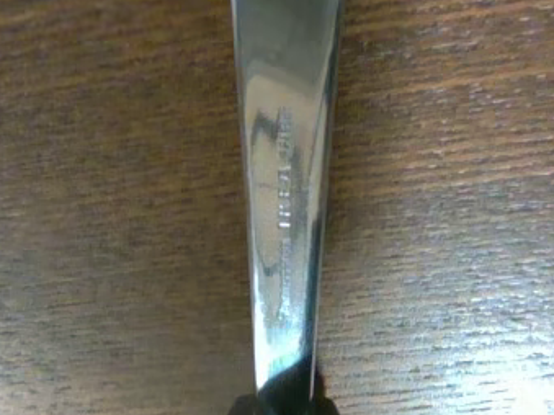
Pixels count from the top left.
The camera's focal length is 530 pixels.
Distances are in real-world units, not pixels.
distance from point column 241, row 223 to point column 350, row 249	0.7 inches
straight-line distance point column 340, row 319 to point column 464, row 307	0.8 inches
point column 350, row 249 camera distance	3.4 inches
